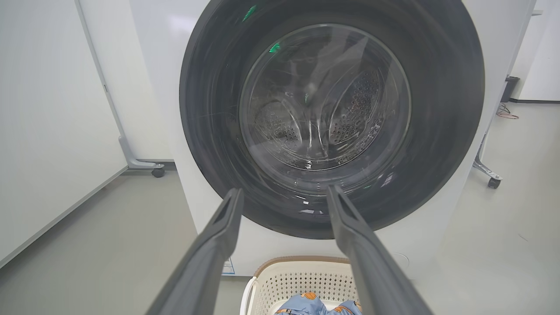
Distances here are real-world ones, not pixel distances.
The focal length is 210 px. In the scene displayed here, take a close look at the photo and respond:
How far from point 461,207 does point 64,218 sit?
1.652m

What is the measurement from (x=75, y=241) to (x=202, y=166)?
0.750 metres

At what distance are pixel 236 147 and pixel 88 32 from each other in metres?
0.919

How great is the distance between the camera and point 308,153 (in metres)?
0.463

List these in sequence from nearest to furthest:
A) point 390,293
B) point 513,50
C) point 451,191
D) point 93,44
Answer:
point 390,293, point 513,50, point 451,191, point 93,44

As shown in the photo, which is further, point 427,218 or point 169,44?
point 427,218

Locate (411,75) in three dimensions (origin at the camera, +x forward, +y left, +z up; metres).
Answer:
(0.319, -0.199, 0.144)

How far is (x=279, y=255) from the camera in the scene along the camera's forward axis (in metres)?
0.548

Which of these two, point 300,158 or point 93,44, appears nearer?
point 300,158

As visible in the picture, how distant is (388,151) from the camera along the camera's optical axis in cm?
40.9

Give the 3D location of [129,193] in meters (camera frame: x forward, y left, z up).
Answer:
(1.012, 0.723, -0.111)

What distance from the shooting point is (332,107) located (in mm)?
409

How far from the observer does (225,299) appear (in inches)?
22.47

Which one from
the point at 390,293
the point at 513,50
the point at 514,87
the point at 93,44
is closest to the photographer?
the point at 390,293

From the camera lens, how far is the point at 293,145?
454mm

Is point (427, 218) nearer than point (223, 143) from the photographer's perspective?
No

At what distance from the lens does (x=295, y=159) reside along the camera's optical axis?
18.40 inches

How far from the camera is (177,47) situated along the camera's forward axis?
321 mm

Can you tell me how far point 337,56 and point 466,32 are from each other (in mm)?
168

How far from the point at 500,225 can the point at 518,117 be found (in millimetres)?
2066

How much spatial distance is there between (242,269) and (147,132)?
0.796m

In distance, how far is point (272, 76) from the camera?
371mm

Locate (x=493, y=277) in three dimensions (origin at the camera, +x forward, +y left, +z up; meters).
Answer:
(0.592, -0.623, -0.312)
